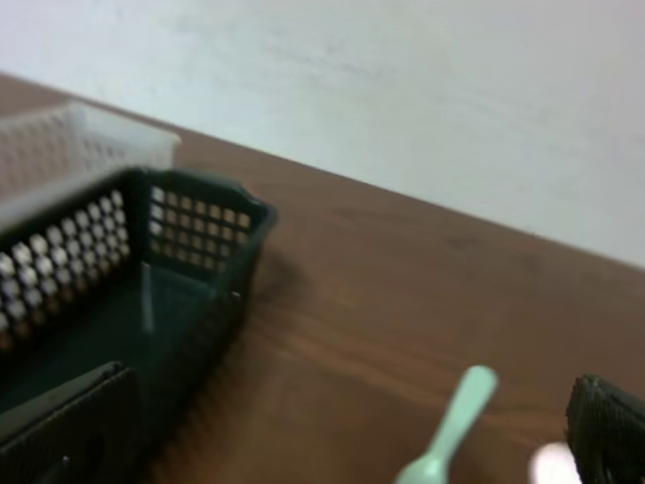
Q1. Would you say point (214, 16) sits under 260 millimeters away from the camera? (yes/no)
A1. No

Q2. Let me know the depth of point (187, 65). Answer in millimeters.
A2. Approx. 625 millimeters

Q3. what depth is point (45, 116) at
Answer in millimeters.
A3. Approx. 401 millimeters

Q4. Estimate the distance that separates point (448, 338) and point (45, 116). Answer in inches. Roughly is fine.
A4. Approx. 15 inches

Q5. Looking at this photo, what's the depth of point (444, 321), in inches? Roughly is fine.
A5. Approx. 16 inches

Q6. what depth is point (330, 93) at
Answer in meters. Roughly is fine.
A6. Approx. 0.58 meters

